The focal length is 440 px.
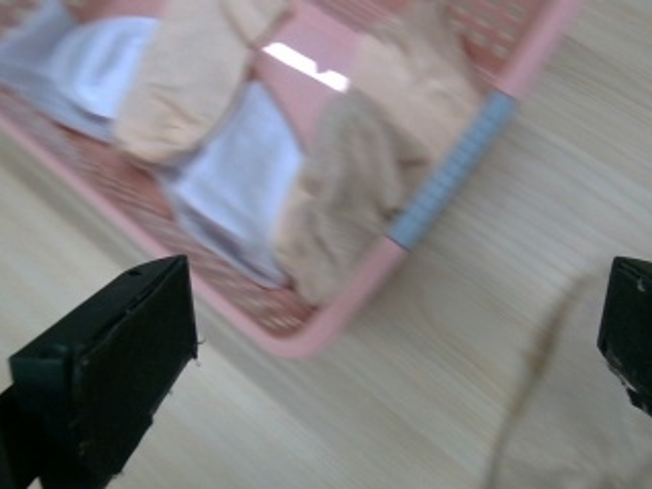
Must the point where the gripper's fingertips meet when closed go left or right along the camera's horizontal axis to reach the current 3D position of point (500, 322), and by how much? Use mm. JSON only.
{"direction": "right", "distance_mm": 81}

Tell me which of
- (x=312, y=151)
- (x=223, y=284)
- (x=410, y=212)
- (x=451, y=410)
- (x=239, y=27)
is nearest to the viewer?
(x=410, y=212)

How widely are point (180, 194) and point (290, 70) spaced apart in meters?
0.113

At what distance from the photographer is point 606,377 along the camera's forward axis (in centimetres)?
22.8

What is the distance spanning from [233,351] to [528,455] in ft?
0.570

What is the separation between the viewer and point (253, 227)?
25.7 centimetres

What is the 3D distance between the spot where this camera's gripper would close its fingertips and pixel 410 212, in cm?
7.3

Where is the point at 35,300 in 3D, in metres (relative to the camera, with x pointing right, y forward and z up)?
(-0.184, 0.295, -0.036)

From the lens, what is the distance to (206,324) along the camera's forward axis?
0.272m

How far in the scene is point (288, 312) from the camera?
0.785 ft

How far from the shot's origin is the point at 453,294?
0.821 ft

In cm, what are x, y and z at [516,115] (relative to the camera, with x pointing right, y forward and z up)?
(11.7, 26.4, 8.0)

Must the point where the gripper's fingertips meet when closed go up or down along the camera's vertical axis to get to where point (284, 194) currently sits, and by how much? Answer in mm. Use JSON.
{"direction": "up", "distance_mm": 36}

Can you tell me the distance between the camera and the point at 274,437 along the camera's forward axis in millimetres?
253

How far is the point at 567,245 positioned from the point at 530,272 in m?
0.026

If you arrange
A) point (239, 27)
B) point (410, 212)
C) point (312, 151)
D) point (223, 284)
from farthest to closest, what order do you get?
point (239, 27)
point (312, 151)
point (223, 284)
point (410, 212)

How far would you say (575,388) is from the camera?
0.229m

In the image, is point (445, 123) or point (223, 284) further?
point (445, 123)

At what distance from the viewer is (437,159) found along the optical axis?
25.8 centimetres

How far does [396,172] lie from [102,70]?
21.5 centimetres

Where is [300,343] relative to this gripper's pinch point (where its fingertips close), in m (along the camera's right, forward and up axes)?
(-0.027, 0.065, -0.033)

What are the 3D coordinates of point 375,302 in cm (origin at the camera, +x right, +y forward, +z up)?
(2.9, 25.7, -3.4)

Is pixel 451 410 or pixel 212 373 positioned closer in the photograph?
pixel 451 410

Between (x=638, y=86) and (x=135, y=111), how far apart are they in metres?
0.309

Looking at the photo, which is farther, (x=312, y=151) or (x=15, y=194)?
(x=15, y=194)

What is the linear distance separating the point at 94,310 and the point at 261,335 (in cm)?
11.2

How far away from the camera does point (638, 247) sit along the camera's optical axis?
23.8cm
